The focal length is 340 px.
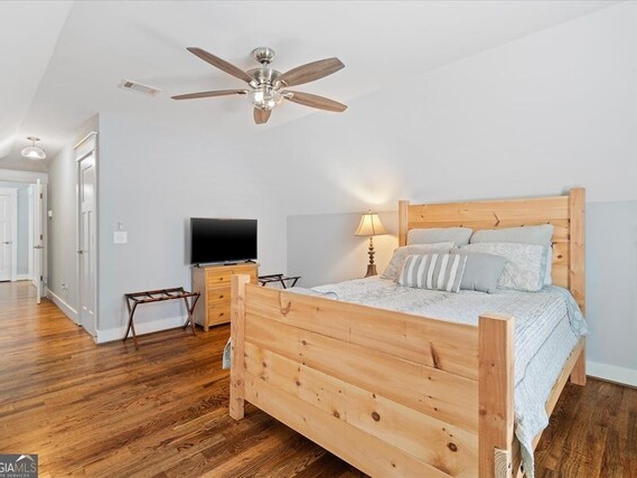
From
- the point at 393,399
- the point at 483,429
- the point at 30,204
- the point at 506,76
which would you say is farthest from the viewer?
the point at 30,204

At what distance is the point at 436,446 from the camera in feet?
3.91

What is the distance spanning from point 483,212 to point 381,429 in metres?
2.19

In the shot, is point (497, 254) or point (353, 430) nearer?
point (353, 430)

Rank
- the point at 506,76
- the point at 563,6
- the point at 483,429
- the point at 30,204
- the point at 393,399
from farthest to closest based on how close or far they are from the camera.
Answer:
1. the point at 30,204
2. the point at 506,76
3. the point at 563,6
4. the point at 393,399
5. the point at 483,429

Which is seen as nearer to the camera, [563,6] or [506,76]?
[563,6]

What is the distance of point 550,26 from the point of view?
2115 millimetres

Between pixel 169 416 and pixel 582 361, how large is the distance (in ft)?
9.62

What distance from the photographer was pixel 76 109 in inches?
132

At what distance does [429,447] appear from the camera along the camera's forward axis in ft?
3.98

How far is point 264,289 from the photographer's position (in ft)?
6.37

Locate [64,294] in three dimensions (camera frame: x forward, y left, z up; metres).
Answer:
(4.89, 3.65, -0.81)

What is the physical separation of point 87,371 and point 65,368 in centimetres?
22

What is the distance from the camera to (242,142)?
459cm

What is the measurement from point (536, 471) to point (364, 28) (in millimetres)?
2633

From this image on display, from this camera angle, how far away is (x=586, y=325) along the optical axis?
7.49 feet

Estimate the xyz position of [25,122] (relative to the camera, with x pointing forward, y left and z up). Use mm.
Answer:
(3691, 3173, 1260)

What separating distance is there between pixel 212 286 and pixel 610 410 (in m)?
3.63

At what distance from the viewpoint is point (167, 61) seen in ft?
8.21

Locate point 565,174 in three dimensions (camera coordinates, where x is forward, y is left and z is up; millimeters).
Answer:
(2481, -1857, 487)

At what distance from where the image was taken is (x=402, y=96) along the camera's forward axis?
300 centimetres

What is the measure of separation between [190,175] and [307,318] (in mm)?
3135

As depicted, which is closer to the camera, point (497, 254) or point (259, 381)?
point (259, 381)
